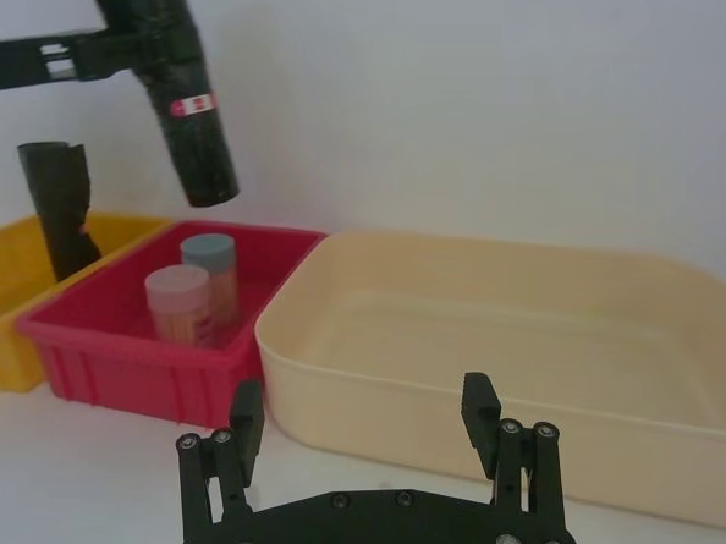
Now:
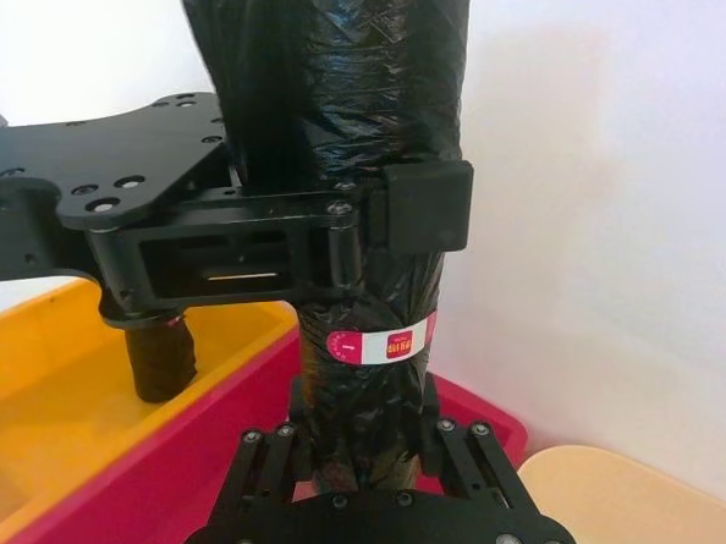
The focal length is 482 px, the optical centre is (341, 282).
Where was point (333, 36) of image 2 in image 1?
out of view
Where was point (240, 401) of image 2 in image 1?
[143, 269]
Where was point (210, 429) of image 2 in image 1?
[128, 283]
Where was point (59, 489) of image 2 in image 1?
[41, 302]
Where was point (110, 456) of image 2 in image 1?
[67, 288]
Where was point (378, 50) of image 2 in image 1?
out of view
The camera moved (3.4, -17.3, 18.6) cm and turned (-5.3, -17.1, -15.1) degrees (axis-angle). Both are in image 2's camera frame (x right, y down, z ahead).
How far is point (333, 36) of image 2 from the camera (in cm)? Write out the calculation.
Match in image 1: out of view, so can't triangulate
Estimated depth ≈ 8.8 cm
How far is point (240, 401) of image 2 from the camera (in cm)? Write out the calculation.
Match in image 1: (143, 269)
Lens distortion: small
With the camera's turn undone = (143, 269) rotated by (5.3, 17.1, 15.1) degrees = (309, 197)
Disparity in y = 197 - 401 = -204 px
Pixels from centre = 197 - 282 = -85 px
Depth = (focal length × move down - pixels from centre × move ahead) / disparity = (482 × (-17.3) - (-85) × 18.6) / (-204) = (-8338.6 - (-1581)) / (-204) = -6757.6 / (-204) = 33.1 cm
